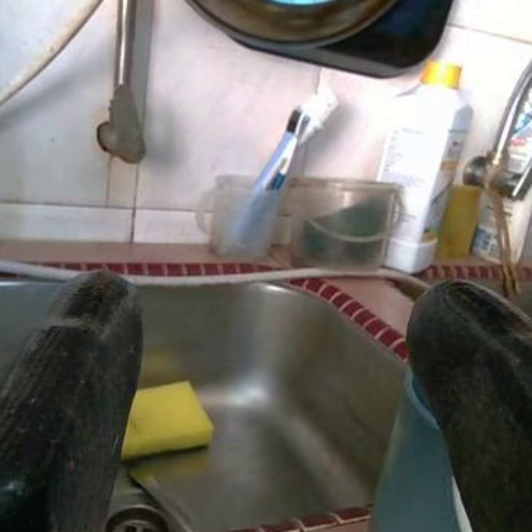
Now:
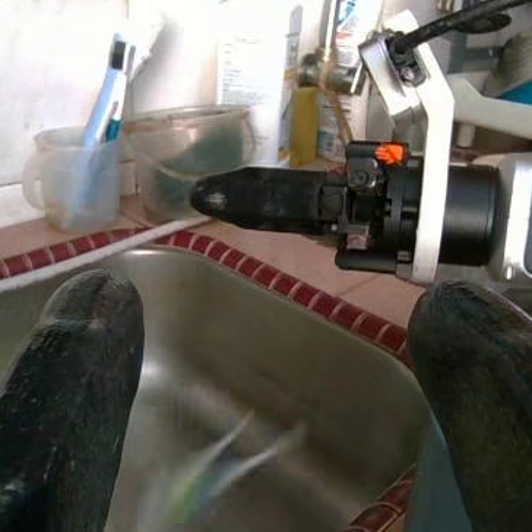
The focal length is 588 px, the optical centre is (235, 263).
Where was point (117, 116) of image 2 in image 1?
[284, 170]
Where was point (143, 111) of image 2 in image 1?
[311, 175]
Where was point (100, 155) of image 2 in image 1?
[263, 200]
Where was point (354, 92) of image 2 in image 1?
[516, 196]
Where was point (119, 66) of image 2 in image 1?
[292, 130]
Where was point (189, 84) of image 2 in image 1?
[356, 161]
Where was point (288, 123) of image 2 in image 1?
[440, 209]
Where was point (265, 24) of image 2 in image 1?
[431, 118]
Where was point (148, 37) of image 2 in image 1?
[322, 112]
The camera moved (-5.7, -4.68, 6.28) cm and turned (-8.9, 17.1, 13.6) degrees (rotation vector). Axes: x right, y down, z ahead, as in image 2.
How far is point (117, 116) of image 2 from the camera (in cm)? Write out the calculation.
Same point in image 1: (284, 170)
Lens distortion: small
Corrected for the turn = (284, 170) rotated by (8.9, -17.1, -13.6) degrees = (70, 82)
Parallax in x = 70 - 117 = -47 px
Pixels from centre = 70 - 235 = -165 px
Depth = (focal length * move right - pixels from centre * move ahead) / parallax = (588 * (-5.7) - (-165) * 6.28) / (-47) = (-3351.6 - (-1036.2)) / (-47) = -2315.4 / (-47) = 49.3 cm
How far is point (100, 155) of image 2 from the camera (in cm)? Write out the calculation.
Same point in image 1: (263, 200)
Lens distortion: small
Corrected for the turn = (263, 200) rotated by (8.9, -17.1, -13.6) degrees = (55, 118)
Parallax in x = 55 - 100 = -45 px
Pixels from centre = 55 - 235 = -180 px
Depth = (focal length * move right - pixels from centre * move ahead) / parallax = (588 * (-5.7) - (-180) * 6.28) / (-45) = (-3351.6 - (-1130.4)) / (-45) = -2221.2 / (-45) = 49.4 cm
